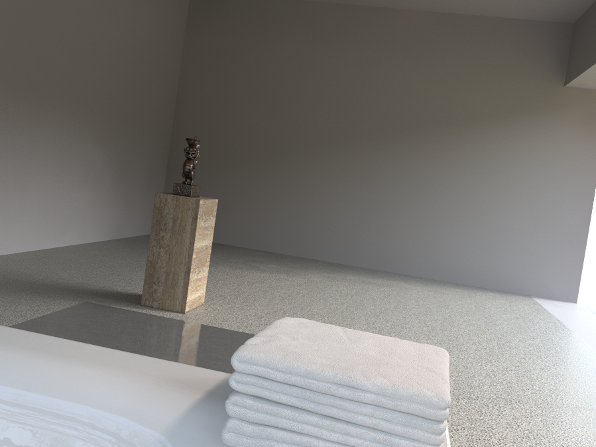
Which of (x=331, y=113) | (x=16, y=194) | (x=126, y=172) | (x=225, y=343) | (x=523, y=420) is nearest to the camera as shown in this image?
(x=523, y=420)

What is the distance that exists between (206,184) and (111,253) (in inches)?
80.8

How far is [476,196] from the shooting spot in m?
6.58

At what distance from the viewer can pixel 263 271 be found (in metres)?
5.55

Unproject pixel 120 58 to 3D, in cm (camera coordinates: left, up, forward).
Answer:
(176, 163, 577)

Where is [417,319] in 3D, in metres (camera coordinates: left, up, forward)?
(-0.89, -0.71, 4.36)

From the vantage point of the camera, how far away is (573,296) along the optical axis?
643 cm

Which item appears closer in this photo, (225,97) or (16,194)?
(16,194)

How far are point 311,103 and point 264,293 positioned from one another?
310 cm

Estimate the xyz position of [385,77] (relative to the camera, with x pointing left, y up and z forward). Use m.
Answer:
(-1.01, 1.67, 6.71)

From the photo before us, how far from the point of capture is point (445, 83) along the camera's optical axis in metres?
6.59

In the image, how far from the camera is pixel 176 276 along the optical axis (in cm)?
356

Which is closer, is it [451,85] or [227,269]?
[227,269]

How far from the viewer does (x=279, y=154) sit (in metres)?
6.99

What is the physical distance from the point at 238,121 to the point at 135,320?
13.8 ft

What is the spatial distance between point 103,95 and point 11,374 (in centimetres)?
496

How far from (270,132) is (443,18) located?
2.36 meters

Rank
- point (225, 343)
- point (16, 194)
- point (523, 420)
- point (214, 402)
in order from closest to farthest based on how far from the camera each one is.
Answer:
point (214, 402) → point (523, 420) → point (225, 343) → point (16, 194)

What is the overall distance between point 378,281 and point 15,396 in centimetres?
512

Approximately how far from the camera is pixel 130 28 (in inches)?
231

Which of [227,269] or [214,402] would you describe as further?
[227,269]

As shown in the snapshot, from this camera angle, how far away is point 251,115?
7.04 metres

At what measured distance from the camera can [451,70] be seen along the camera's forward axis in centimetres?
657
